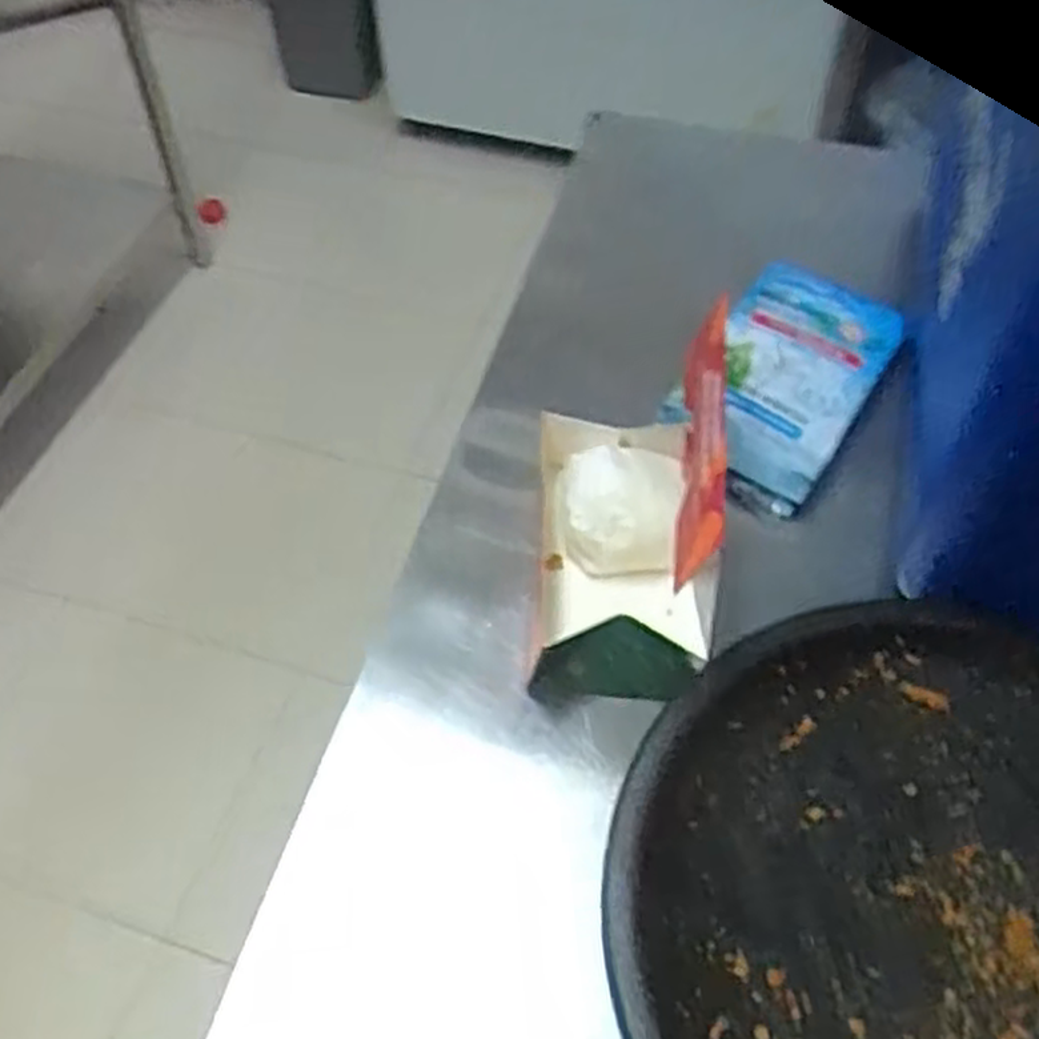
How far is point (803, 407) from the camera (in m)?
0.722
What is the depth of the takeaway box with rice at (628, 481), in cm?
59.8
